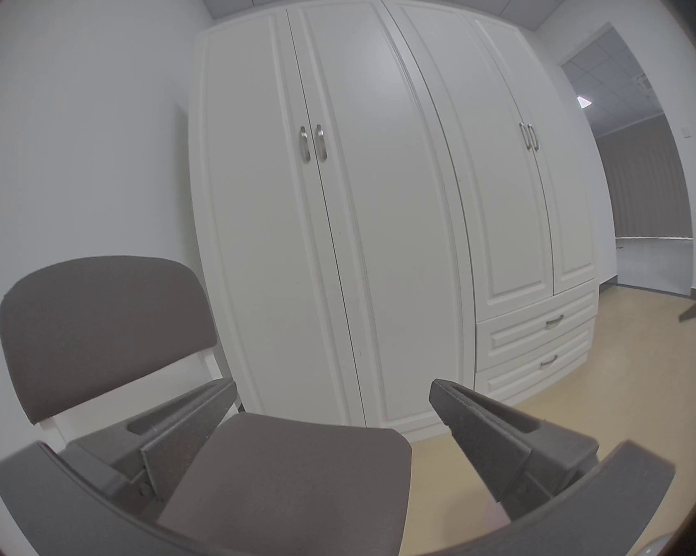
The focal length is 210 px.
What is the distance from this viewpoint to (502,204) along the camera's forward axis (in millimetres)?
594

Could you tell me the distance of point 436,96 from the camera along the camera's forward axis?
542mm

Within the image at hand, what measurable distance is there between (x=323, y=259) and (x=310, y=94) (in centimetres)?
50.9

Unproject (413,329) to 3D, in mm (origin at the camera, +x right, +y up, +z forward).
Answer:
(193, -152, 614)

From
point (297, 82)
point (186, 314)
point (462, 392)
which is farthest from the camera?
point (297, 82)

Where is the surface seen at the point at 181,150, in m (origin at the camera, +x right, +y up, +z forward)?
(-0.756, 0.595, 0.725)

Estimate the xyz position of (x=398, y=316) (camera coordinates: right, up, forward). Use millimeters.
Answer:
(146, -110, 606)

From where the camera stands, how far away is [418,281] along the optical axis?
23.59 inches

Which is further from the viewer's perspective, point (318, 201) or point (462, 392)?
point (318, 201)

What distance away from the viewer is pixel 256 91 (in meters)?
0.503

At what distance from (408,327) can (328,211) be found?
400 mm

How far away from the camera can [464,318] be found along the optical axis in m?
0.623

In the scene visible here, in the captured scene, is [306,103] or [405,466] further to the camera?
[306,103]

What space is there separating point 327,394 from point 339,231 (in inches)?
19.56

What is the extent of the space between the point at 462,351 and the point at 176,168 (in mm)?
1325

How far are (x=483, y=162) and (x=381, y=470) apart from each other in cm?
81.4

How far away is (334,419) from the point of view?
63.1cm

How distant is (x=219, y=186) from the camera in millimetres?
530

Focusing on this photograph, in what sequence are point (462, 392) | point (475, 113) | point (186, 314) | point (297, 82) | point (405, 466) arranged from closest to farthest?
point (462, 392), point (405, 466), point (186, 314), point (297, 82), point (475, 113)

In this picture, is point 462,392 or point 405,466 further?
point 405,466

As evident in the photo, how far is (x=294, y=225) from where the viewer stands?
1.831 ft

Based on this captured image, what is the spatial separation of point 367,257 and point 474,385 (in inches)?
23.40

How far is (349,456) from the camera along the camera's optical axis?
0.844 ft
